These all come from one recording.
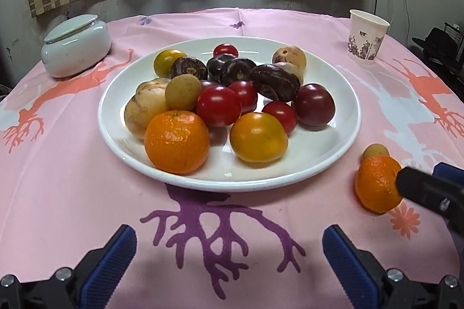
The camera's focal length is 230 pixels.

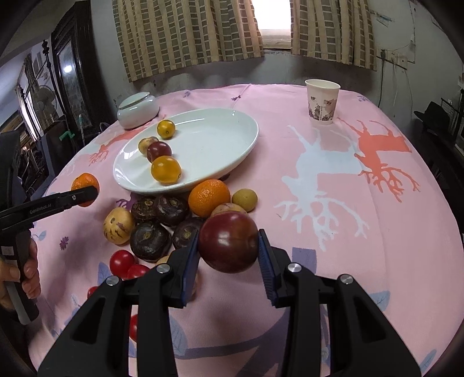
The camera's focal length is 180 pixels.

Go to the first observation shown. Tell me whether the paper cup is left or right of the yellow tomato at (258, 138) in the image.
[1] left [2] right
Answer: 2
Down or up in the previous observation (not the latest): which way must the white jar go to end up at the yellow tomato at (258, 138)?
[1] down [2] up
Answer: 1
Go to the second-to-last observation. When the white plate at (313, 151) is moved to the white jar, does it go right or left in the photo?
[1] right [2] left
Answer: 2
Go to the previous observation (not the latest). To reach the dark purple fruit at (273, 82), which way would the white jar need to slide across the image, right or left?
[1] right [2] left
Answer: 1
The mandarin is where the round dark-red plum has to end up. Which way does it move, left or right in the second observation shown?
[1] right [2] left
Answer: 2
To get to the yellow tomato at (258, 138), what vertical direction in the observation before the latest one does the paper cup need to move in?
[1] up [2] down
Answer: 2
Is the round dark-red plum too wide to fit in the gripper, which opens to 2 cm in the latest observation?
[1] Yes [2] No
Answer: 1
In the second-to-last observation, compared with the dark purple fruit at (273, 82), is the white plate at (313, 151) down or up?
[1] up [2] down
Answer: 2
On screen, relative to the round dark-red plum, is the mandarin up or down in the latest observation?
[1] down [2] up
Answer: 2
